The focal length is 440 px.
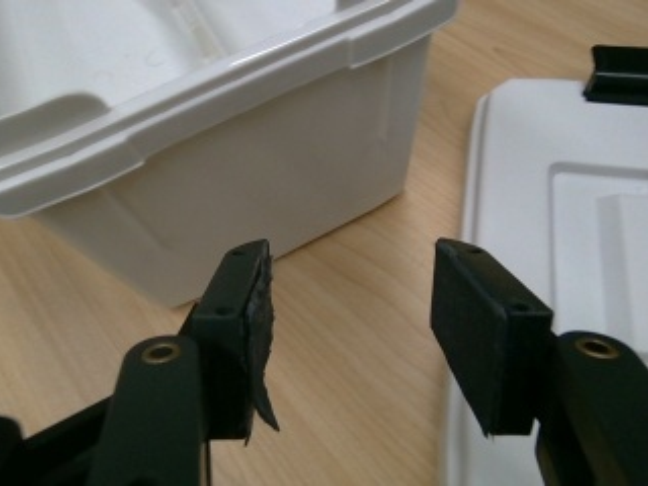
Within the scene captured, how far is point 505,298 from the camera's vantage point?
0.075 metres

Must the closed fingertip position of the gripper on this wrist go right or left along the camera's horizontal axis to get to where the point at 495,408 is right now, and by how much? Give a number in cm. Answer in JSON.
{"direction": "right", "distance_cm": 2.2}

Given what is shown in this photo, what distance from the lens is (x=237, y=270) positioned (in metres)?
0.088

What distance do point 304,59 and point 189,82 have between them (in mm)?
35

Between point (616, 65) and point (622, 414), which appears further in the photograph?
point (616, 65)

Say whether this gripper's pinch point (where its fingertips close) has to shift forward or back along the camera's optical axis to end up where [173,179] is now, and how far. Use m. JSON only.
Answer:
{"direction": "forward", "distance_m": 0.037}

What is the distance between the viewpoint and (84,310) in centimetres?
24.0

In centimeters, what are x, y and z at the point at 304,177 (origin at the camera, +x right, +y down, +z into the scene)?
(-0.8, -2.8, 18.8)

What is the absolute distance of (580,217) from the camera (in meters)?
0.220

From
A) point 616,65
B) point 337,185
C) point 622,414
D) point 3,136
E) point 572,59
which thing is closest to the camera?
point 622,414

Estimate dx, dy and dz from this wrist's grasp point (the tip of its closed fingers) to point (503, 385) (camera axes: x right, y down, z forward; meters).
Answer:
(0.023, 0.017, -0.039)

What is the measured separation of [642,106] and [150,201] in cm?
25.2

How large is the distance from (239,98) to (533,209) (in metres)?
0.157

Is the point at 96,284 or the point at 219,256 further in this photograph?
the point at 96,284

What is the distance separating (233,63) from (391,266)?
14.1cm

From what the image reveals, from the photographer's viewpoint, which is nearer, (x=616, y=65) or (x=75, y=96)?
(x=75, y=96)

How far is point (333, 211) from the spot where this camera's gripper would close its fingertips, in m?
0.115

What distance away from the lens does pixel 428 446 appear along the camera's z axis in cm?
19.4

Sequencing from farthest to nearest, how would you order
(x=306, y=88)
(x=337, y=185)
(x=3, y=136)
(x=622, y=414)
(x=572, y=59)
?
1. (x=572, y=59)
2. (x=337, y=185)
3. (x=306, y=88)
4. (x=3, y=136)
5. (x=622, y=414)

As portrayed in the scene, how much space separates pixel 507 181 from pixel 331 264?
0.101 metres

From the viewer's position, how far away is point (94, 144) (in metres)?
0.120

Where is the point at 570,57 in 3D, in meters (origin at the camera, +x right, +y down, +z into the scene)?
(0.164, -0.123, 0.293)

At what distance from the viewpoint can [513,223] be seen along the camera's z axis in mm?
216

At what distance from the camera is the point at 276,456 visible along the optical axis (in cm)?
19.7

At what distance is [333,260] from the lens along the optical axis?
0.789 feet

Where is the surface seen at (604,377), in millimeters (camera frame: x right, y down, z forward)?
(39, 19, 62)

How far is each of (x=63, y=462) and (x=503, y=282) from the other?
0.249 feet
